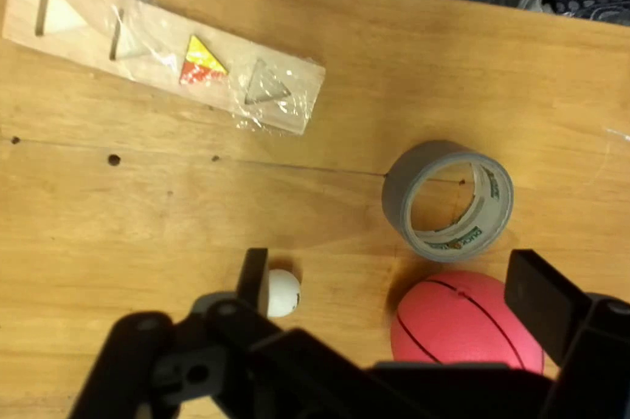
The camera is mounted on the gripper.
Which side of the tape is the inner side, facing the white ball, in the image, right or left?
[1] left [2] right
1
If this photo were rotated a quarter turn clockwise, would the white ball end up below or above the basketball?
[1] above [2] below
1
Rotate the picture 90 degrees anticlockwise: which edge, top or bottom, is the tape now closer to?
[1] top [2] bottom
1
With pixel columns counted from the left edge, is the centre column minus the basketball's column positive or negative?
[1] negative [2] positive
1
